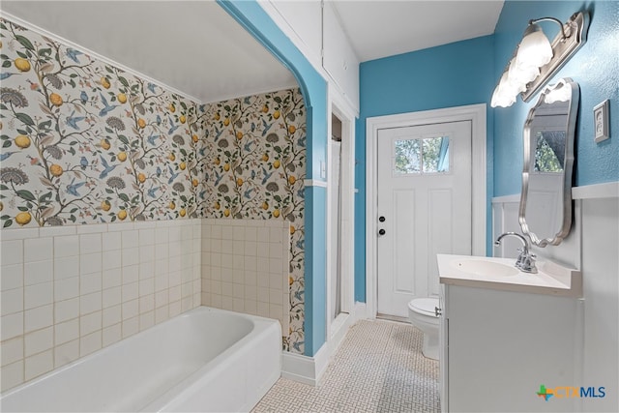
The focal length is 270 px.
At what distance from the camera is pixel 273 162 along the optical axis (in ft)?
6.52

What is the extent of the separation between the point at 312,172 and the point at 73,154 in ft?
4.38

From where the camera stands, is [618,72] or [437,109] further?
[437,109]

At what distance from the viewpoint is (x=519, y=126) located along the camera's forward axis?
172 cm

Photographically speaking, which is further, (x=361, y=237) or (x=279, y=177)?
(x=361, y=237)

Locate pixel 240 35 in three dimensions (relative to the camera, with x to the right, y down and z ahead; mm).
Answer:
(-355, -878, 1406)

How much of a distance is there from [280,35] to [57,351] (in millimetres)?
1949

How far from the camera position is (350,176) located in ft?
8.89

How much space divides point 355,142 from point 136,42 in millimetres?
1977

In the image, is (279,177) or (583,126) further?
(279,177)

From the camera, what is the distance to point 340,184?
108 inches

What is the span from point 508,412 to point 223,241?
74.3 inches

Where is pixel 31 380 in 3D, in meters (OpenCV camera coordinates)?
(-1.26, 0.79, 1.25)

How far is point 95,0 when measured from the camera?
1167mm

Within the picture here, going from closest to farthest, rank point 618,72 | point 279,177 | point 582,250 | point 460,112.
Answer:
1. point 618,72
2. point 582,250
3. point 279,177
4. point 460,112

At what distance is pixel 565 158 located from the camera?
109 centimetres

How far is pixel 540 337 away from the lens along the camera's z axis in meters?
1.05

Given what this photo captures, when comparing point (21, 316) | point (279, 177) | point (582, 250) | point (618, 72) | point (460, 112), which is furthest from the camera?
point (460, 112)

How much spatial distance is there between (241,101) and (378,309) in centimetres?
235

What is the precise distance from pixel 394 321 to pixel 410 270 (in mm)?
540

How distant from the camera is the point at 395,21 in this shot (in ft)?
7.44

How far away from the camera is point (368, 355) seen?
213 centimetres

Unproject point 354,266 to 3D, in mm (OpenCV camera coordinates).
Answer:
(461, 614, 2809)
